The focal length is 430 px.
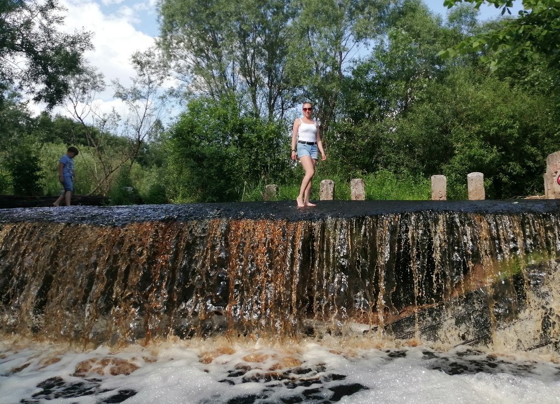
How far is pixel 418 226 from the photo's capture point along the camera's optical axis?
15.3 feet

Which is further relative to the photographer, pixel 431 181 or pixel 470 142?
pixel 470 142

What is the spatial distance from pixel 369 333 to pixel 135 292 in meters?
2.50

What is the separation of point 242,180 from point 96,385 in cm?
1031

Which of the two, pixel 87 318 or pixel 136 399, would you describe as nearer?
pixel 136 399

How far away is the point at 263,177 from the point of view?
44.9 feet

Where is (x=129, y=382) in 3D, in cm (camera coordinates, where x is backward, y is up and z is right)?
(-345, -143, -119)

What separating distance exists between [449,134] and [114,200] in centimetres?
1238

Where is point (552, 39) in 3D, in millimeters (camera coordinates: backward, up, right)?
(-6922, 2594, 4334)

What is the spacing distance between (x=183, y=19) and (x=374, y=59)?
470 inches

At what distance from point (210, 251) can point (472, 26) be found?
25.0 metres

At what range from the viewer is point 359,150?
1644 centimetres

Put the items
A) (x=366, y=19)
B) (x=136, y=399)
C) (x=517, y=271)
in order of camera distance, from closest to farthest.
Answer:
(x=136, y=399) < (x=517, y=271) < (x=366, y=19)

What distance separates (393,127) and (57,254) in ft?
42.7

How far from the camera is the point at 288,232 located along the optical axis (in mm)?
4801

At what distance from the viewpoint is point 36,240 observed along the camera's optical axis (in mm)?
5250

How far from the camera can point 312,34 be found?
2223 centimetres

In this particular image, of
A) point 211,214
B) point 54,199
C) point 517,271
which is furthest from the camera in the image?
point 54,199

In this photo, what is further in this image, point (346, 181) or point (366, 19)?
point (366, 19)

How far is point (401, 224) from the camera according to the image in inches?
184

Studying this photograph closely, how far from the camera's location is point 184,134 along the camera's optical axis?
13789mm

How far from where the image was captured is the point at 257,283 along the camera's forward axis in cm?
466

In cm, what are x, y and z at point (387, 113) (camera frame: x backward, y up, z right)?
(-1741, 355, 429)
